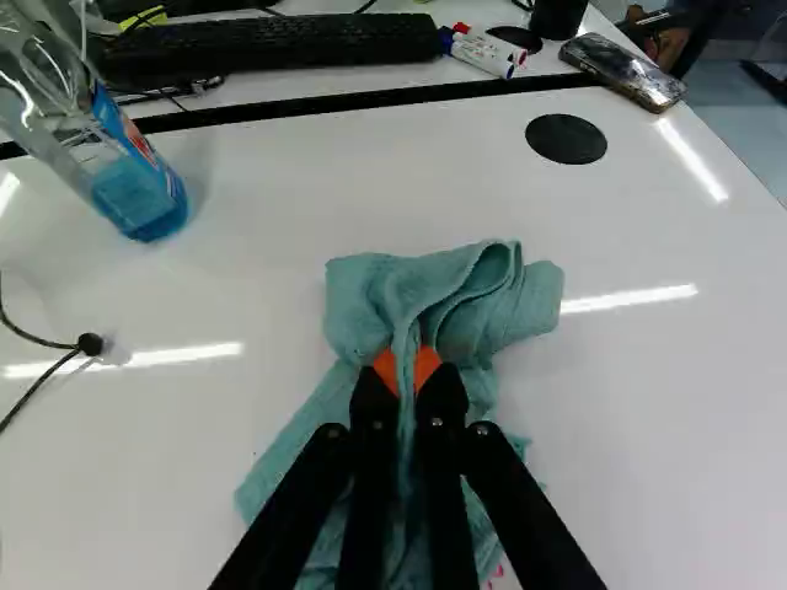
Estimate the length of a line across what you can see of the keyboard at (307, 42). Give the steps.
Actual size ≈ 45.6 cm
Endpoints: (95, 63), (440, 30)
Size in pixels = sqrt((440 - 95)^2 + (63 - 30)^2) = 347 px
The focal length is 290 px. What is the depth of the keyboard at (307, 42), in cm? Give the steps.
Depth = focal length * actual size / size in pixels = 290 * 45.6 / 347 = 38.1 cm
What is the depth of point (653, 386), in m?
0.209
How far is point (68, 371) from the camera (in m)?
0.215
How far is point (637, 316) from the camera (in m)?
0.234
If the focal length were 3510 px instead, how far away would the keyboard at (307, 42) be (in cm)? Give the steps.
Depth = focal length * actual size / size in pixels = 3510 * 45.6 / 347 = 461.3 cm
